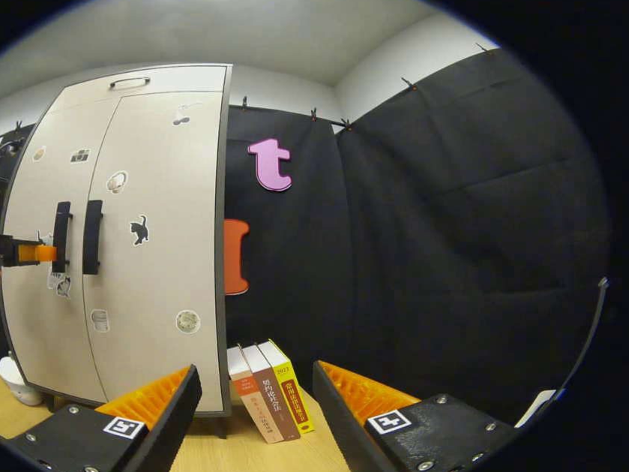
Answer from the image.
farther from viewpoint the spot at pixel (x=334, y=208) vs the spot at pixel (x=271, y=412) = The spot at pixel (x=334, y=208)
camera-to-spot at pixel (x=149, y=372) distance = 11.7 inches
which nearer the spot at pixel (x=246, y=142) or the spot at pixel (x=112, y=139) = The spot at pixel (x=112, y=139)
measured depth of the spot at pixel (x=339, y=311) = 40.9 inches
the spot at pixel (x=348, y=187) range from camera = 47.1 inches
